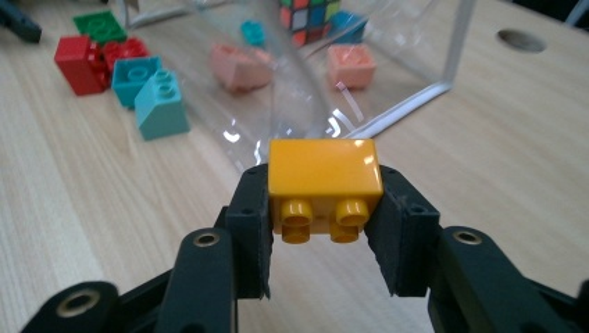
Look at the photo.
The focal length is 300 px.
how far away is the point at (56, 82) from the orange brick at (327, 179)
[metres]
Approximately 0.265 metres.
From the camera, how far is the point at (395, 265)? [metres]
Approximately 0.072 metres.
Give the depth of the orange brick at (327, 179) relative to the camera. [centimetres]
Approximately 7.7 centimetres.
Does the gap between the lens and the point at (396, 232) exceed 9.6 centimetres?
No.
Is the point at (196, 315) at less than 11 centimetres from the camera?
Yes.
